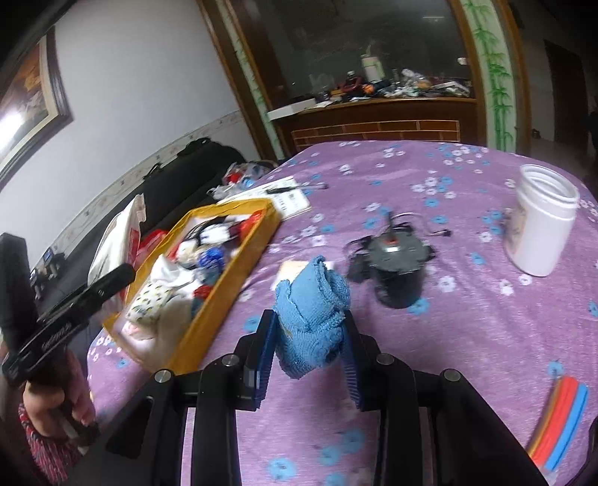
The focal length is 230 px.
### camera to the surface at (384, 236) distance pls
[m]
0.216 m

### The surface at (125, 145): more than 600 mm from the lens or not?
yes

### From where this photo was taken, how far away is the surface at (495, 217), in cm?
25.4 cm

